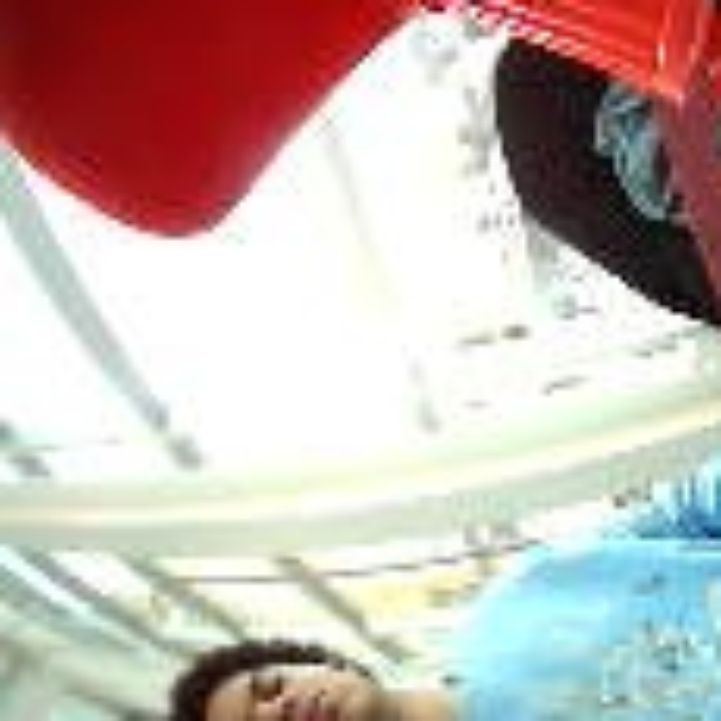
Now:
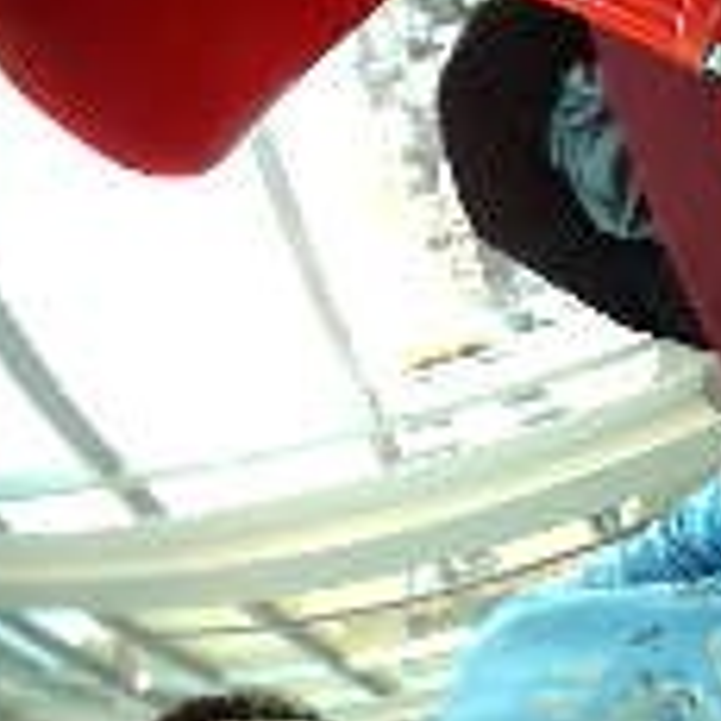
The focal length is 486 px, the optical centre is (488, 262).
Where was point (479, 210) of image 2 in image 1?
[528, 195]
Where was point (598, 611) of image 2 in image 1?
[606, 560]
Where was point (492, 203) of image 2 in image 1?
[539, 192]
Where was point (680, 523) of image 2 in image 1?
[692, 489]
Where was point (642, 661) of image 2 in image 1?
[644, 609]
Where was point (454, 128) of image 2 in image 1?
[505, 115]
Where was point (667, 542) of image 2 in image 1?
[678, 505]
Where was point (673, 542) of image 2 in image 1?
[684, 506]
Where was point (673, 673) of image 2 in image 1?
[672, 622]
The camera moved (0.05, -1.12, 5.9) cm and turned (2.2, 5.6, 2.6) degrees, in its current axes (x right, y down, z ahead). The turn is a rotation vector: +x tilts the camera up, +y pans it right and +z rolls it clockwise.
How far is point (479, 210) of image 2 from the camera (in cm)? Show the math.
Same point in image 1: (528, 195)
Lens distortion: small
Corrected for the turn = (528, 195) rotated by (-2.2, -5.6, -2.6) degrees = (478, 213)
Disparity in y = 213 - 210 = 3 px, too small to triangulate
Estimated depth ≈ 82.0 cm
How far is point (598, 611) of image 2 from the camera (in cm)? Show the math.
Same point in image 1: (606, 560)
Lens distortion: too large to triangulate
Estimated depth ≈ 43.3 cm
